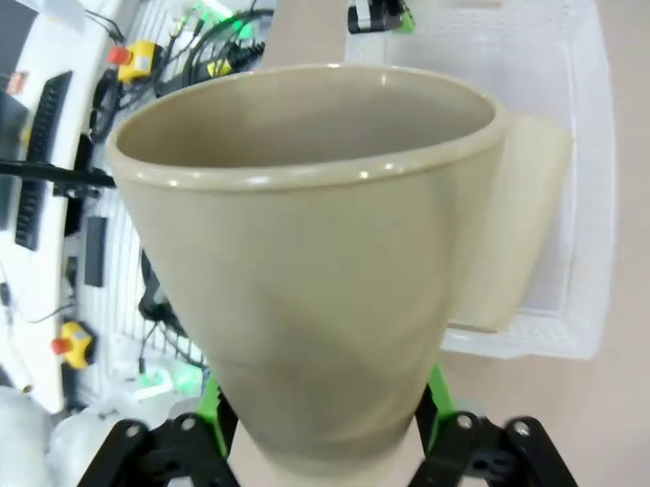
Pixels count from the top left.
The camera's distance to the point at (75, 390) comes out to 76.0 cm.
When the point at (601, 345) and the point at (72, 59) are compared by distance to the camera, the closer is the point at (601, 345).
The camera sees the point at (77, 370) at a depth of 75.2 cm.
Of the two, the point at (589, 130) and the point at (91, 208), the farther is the point at (91, 208).
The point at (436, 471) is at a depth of 7.4 cm.
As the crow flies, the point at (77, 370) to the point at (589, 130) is 105.4 cm.
